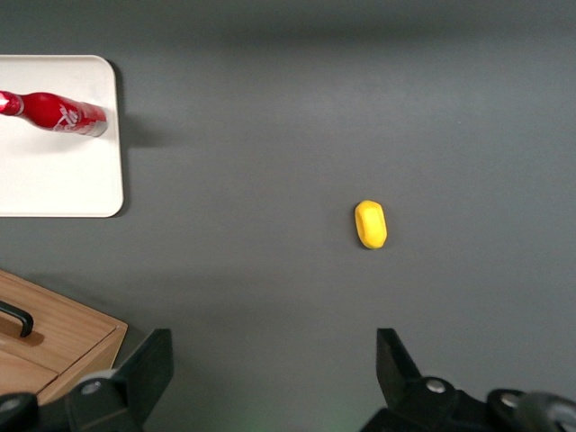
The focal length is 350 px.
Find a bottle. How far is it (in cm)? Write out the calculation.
Pixel: (56, 114)
Edge pixels: (50, 129), (55, 95)
Span in pixels = √((55 - 50)² + (129 - 95)²) = 34 px
Actual span ≈ 4.8 cm
Distance = focal length · actual span / span in pixels = 350 · 4.8 / 34 = 49.4 cm
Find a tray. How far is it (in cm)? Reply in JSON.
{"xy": [54, 179], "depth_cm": 59.6}
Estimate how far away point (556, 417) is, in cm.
8.3
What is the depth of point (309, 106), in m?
0.577
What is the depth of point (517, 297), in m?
0.624
